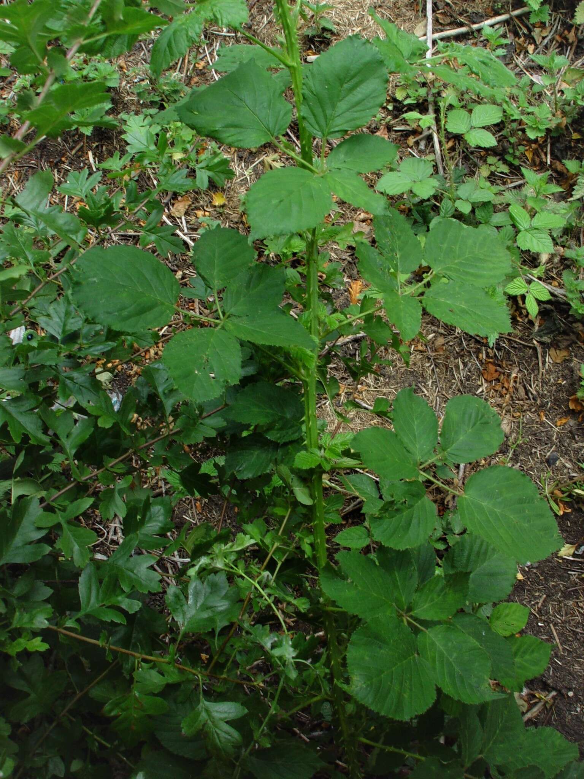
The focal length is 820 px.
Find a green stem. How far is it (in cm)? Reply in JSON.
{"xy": [320, 498], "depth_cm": 72.8}
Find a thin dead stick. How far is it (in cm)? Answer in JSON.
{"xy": [150, 657], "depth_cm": 65.5}
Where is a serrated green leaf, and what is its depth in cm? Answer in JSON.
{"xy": [239, 108], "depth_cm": 61.0}
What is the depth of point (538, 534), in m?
0.627
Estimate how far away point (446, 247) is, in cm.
67.5
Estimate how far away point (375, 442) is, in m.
0.661
